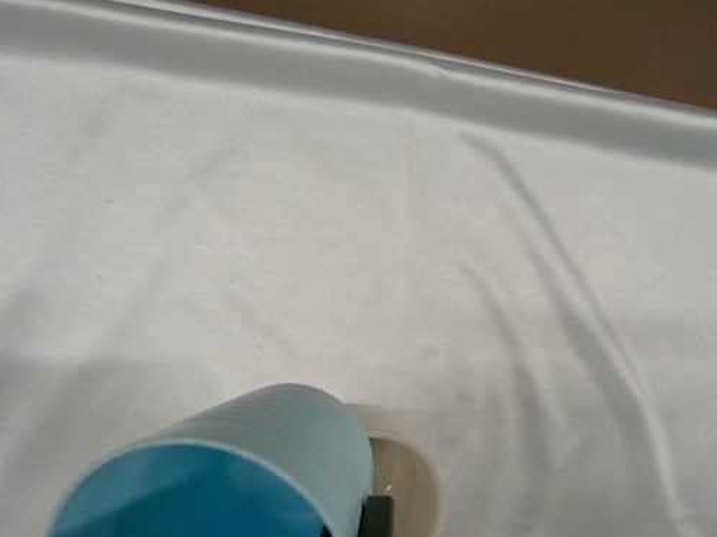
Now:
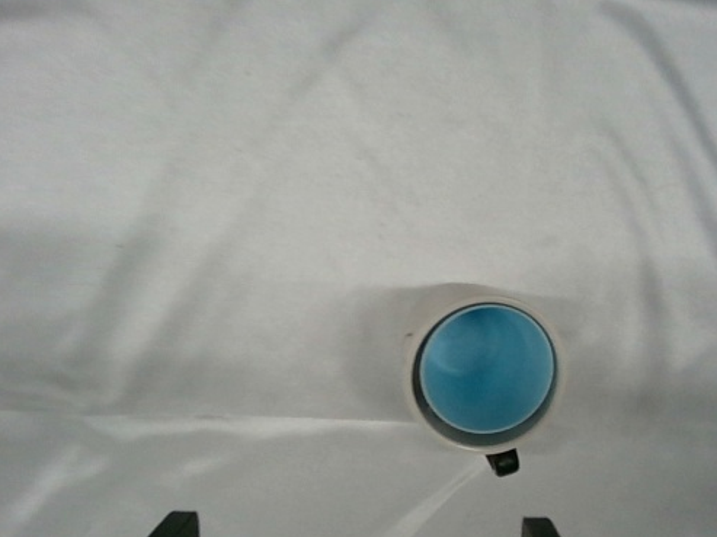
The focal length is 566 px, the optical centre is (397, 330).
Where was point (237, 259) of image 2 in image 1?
[102, 391]
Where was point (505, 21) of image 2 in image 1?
[371, 149]
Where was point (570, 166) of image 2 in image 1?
[442, 281]
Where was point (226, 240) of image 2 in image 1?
[88, 372]
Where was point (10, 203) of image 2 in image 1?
out of view
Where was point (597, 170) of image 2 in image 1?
[467, 284]
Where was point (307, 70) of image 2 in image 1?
[174, 197]
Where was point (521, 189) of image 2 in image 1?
[396, 305]
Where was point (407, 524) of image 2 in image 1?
out of view
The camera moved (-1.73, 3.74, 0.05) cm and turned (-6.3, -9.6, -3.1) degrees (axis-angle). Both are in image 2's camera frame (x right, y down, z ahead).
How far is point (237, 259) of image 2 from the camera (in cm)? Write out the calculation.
In image 1: (102, 391)
Lens distortion: small
Without the rotation = (102, 391) rotated by (6.3, 9.6, 3.1) degrees = (214, 314)
Parallax in y = 314 - 259 = 55 px
Pixels from centre = 314 - 330 = -16 px
Depth = (focal length * move down - pixels from centre * move ahead) / parallax = (566 * 3.74 - (-16) * 0.05) / 55 = (2116.84 - (-0.8)) / 55 = 2117.64 / 55 = 38.5 cm
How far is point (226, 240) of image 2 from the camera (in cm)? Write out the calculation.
In image 1: (88, 372)
Lens distortion: small
Without the rotation = (88, 372) rotated by (6.3, 9.6, 3.1) degrees = (202, 296)
Parallax in y = 296 - 240 = 56 px
Pixels from centre = 296 - 330 = -34 px
Depth = (focal length * move down - pixels from centre * move ahead) / parallax = (566 * 3.74 - (-34) * 0.05) / 56 = (2116.84 - (-1.7)) / 56 = 2118.54 / 56 = 37.8 cm
